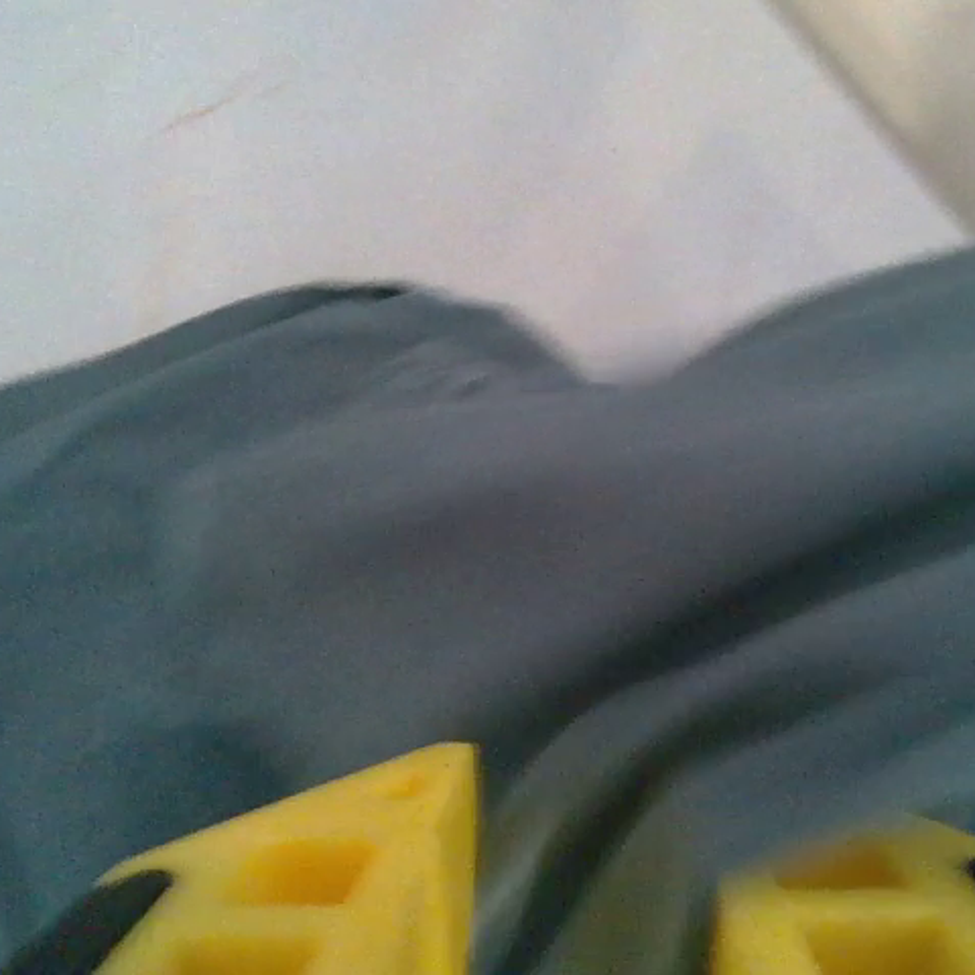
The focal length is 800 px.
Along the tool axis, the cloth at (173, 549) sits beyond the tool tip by 132 mm.
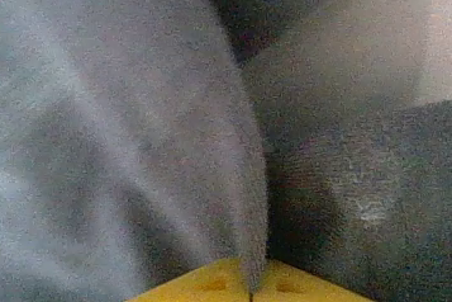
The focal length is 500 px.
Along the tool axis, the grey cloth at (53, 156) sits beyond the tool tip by 21 mm.
